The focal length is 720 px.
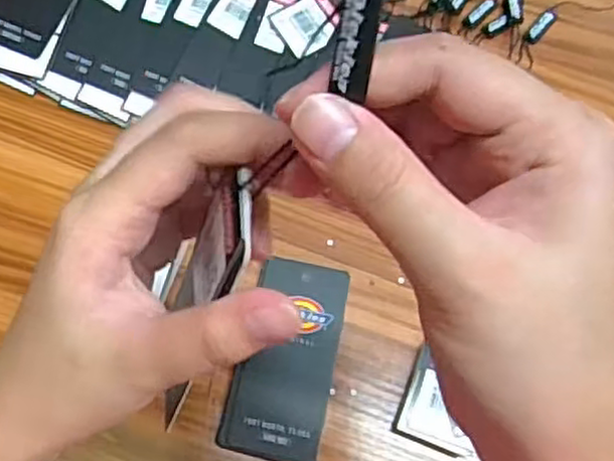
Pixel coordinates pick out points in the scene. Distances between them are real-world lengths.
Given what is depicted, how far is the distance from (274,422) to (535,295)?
246 millimetres

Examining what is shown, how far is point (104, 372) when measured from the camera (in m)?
0.200

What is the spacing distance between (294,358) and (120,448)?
0.344 ft

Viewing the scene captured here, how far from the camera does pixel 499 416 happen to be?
169 mm

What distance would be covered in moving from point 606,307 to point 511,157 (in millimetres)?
41

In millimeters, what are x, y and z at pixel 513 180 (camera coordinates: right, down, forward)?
(48, -12, 172)

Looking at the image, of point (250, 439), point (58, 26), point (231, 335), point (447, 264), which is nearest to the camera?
point (447, 264)

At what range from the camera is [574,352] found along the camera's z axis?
6.59 inches

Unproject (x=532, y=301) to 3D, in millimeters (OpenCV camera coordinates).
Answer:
(50, 16, 164)

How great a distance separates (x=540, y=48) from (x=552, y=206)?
1.150ft

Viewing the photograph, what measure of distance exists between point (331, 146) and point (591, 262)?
2.54 inches

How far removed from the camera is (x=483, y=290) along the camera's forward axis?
0.527 ft

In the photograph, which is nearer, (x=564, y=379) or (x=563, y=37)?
(x=564, y=379)

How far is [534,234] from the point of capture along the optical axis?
16.7cm

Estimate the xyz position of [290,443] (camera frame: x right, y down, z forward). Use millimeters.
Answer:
(-9, 114, 382)

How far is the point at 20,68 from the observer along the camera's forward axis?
0.438 meters

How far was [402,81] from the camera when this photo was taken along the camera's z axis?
169mm

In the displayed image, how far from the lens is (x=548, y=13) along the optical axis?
1.616ft

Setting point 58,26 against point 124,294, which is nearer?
point 124,294

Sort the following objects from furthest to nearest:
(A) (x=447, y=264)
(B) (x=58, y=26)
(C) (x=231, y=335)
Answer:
(B) (x=58, y=26)
(C) (x=231, y=335)
(A) (x=447, y=264)

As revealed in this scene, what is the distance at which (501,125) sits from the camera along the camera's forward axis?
0.168 meters

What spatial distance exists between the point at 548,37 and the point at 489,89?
353mm
